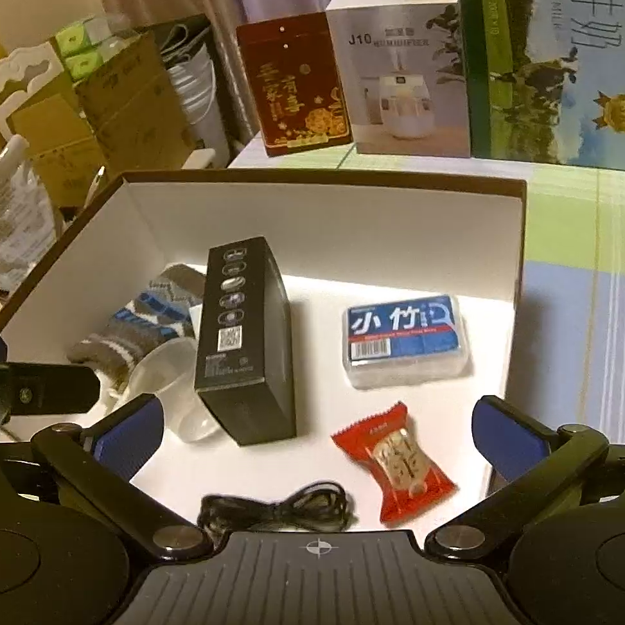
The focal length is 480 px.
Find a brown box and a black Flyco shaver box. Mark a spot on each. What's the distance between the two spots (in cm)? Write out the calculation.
Brown box: pixel (288, 55), depth ≈ 48.6 cm
Black Flyco shaver box: pixel (242, 377), depth ≈ 26.8 cm
Gap in the image plane ≈ 30.4 cm
Depth gap = 48.6 - 26.8 = 21.8 cm
Straight-line distance = √(gap in the image plane² + depth gap²) = √(30.4² + 21.8²) = 37.4 cm
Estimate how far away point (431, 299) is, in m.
0.339
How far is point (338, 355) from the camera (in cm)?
36.0
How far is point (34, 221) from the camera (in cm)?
96.4
